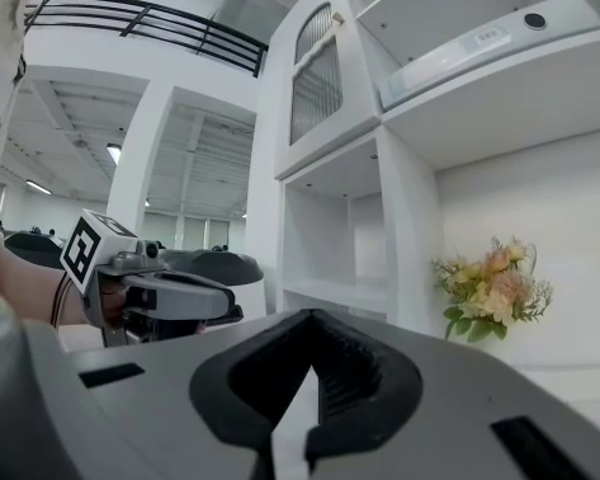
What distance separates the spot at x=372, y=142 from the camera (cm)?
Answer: 25.0 centimeters
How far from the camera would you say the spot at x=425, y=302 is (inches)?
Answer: 10.2 inches
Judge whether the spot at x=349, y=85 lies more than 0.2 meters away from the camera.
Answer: yep
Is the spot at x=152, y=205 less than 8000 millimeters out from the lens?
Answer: yep
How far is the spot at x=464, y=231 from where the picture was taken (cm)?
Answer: 31.5 centimeters
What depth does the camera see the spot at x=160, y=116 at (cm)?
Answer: 111.7 centimeters
